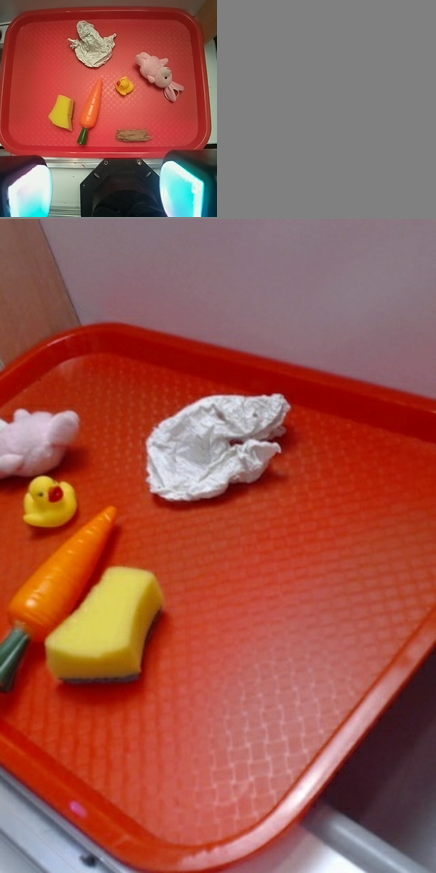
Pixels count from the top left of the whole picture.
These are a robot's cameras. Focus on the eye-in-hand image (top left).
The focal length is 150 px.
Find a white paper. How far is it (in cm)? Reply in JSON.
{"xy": [92, 45], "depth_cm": 30.5}
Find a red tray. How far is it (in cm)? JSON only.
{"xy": [5, 90], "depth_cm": 31.0}
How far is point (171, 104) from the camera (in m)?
0.309
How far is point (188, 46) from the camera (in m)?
0.321
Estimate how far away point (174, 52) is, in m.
0.320
